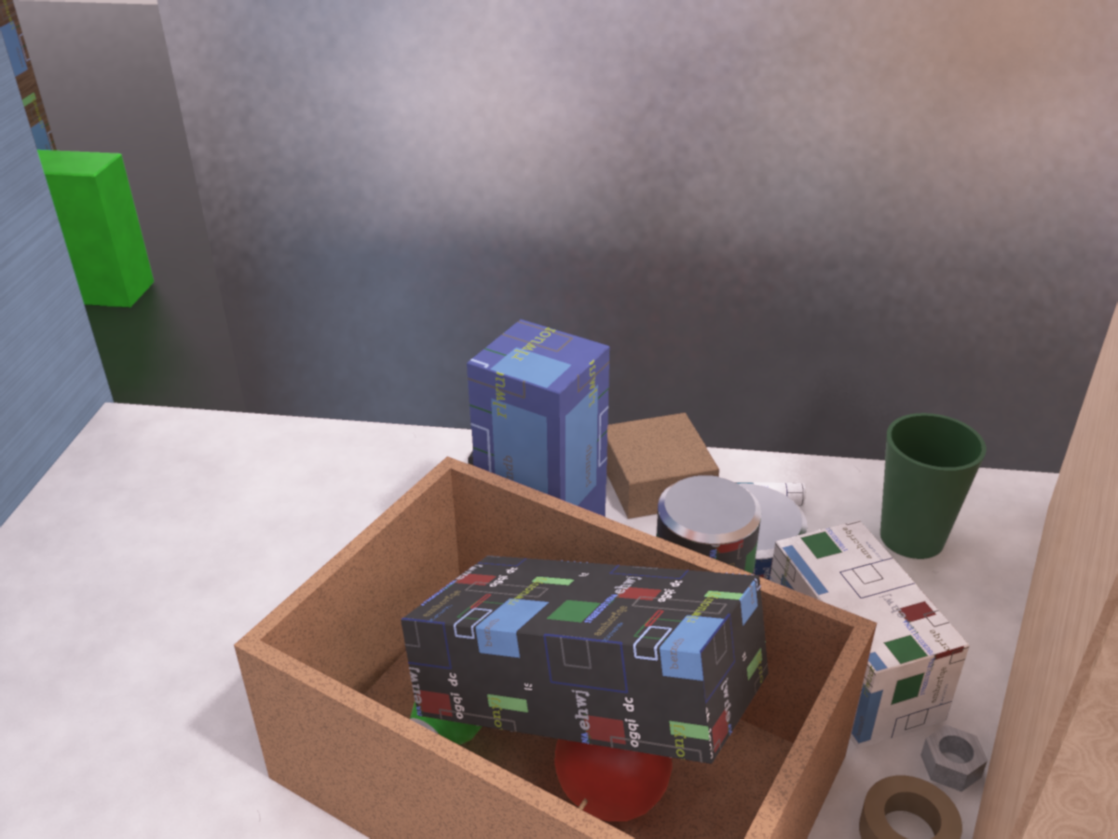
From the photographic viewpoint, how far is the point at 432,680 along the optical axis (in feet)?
1.96

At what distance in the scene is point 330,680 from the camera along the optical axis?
57.2 cm

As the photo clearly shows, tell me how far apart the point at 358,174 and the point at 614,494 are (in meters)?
0.50

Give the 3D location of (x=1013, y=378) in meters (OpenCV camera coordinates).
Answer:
(0.508, -0.045, 1.197)

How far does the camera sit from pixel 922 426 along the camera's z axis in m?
0.81

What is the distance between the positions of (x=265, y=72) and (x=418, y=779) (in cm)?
80.7

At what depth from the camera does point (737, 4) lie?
1.00 meters

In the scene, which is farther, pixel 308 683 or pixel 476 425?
pixel 476 425

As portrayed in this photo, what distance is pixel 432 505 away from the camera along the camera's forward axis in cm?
71.5

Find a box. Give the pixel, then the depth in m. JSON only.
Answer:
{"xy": [592, 653], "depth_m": 0.542}

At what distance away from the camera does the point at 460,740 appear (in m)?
0.66

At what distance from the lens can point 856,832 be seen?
0.63 metres

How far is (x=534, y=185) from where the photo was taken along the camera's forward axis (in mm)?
1139

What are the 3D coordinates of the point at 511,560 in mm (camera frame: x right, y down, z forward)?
(-29, 87, 661)

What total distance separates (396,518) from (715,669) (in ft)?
0.80

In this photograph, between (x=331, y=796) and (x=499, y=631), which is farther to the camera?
(x=331, y=796)

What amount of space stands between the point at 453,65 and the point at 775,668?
0.70 meters

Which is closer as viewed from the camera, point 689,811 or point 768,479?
point 689,811

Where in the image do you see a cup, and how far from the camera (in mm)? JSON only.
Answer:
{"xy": [925, 488], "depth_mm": 771}
